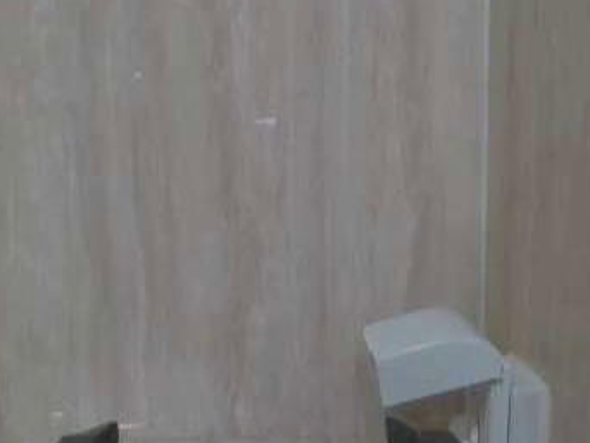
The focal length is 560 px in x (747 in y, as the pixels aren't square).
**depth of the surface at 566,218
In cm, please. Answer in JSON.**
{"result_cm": 49.9}

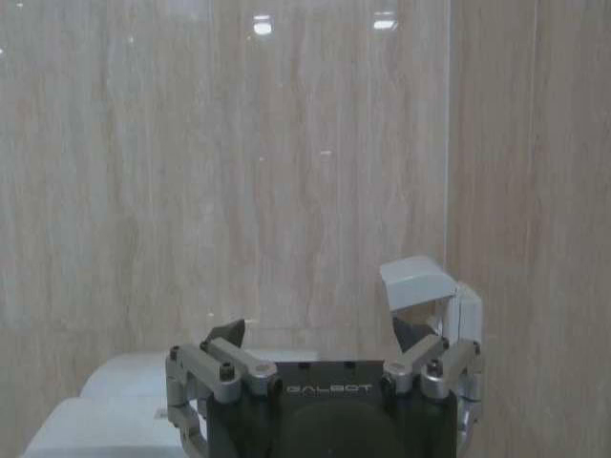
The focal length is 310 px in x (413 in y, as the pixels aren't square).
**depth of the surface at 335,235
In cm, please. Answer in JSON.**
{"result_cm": 65.1}

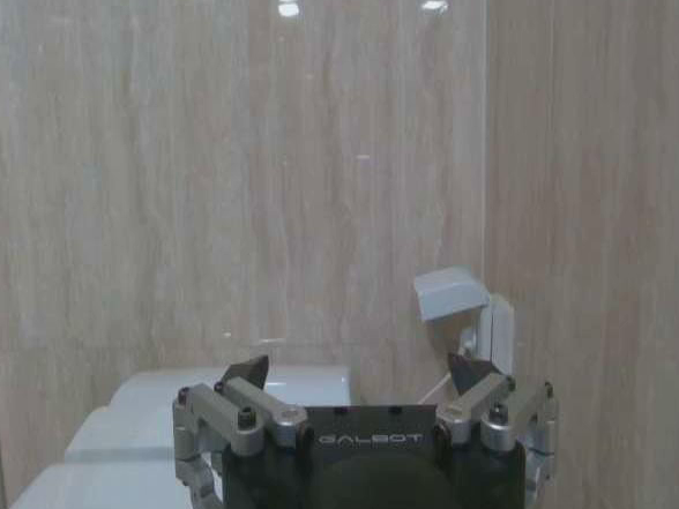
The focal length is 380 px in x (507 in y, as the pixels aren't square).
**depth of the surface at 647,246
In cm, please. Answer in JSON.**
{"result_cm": 32.5}

